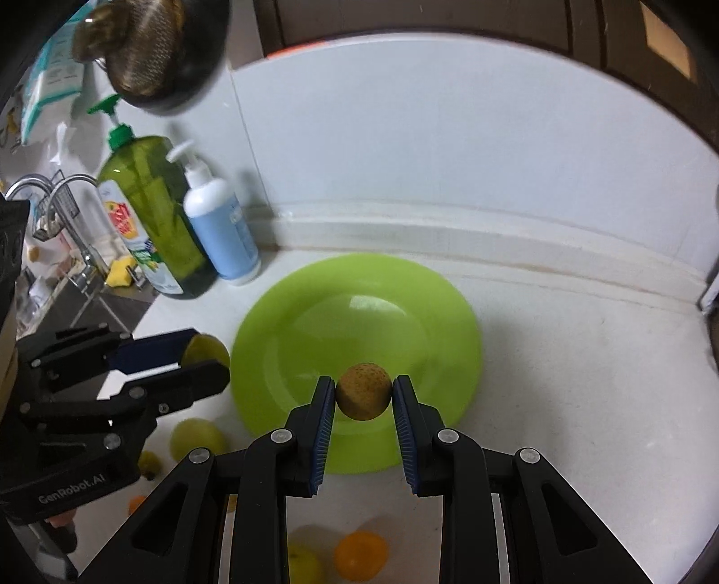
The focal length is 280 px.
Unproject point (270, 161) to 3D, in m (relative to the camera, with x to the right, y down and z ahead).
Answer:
(-0.110, -0.174, 0.281)

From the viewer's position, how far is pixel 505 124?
0.628 feet

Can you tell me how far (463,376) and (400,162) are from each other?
21.3cm

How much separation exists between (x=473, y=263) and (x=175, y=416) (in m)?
0.367

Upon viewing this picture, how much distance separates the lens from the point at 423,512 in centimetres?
15.1

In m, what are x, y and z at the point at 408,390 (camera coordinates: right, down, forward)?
(0.018, 0.032, 0.105)

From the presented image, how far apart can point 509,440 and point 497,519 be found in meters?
0.064

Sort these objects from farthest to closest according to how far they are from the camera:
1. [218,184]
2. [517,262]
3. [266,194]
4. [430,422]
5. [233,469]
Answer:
1. [266,194]
2. [517,262]
3. [218,184]
4. [430,422]
5. [233,469]

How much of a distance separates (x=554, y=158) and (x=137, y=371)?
373 millimetres

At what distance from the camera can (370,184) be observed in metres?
0.283

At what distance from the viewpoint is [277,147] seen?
10.44 inches

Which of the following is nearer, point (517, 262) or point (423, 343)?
point (423, 343)

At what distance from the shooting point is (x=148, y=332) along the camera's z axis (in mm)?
296

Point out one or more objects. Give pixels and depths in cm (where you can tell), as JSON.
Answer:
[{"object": "lime-green plate", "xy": [404, 287], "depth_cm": 27.1}, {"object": "small brown round fruit", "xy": [364, 391], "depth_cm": 11.5}, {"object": "sink", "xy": [67, 287]}]

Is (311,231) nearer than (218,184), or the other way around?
(218,184)

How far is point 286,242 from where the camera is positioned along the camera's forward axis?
1.173ft

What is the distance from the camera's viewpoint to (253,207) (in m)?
0.339

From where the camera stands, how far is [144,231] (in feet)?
0.761
